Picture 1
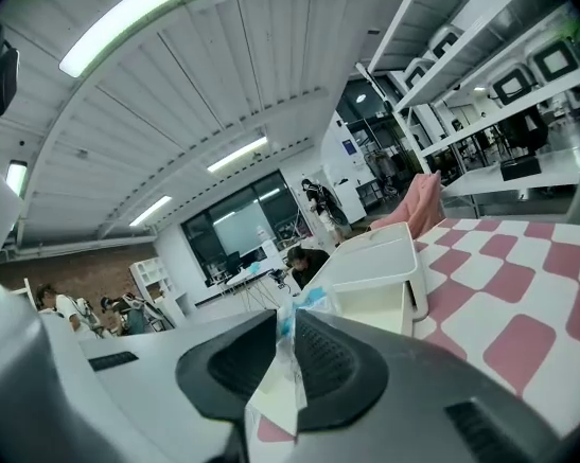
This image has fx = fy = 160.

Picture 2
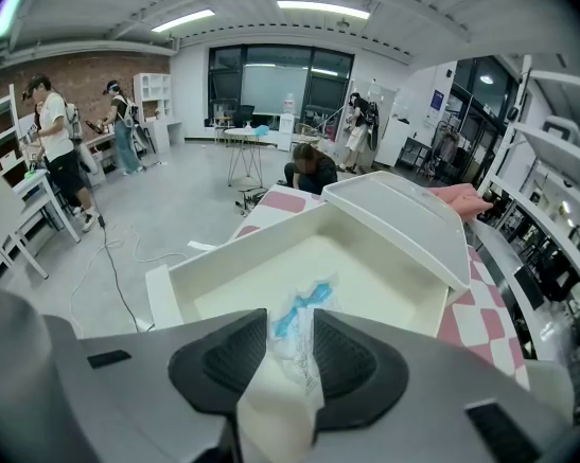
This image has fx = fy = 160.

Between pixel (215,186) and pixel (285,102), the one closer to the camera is pixel (215,186).
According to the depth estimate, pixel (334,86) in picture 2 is 3.02m from the camera.
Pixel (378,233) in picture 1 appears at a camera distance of 0.41m.
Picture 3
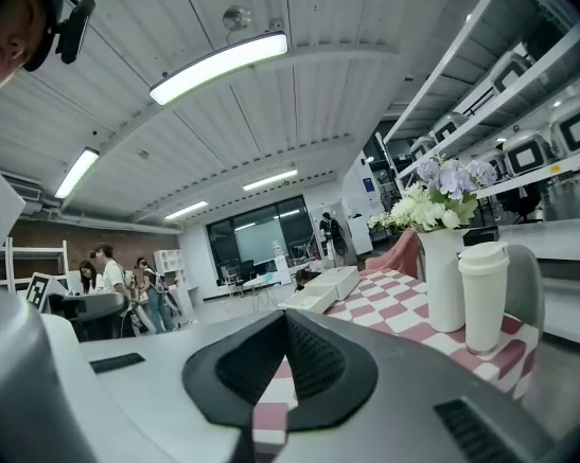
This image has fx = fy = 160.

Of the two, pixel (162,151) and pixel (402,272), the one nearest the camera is pixel (402,272).
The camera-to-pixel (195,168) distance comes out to 2.72m.
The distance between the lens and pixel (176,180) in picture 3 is 2.81m.
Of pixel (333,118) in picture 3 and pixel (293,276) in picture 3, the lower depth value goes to pixel (333,118) in picture 3.
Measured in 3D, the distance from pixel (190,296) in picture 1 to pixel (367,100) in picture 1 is 9.13m.
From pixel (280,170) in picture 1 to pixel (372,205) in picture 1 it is 2.89m.
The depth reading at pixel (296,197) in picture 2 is 0.34m.
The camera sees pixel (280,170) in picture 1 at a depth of 4.52m.
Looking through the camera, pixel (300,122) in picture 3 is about 2.40m away.
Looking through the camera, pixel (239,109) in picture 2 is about 3.20m away.
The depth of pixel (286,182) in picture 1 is 4.48m.
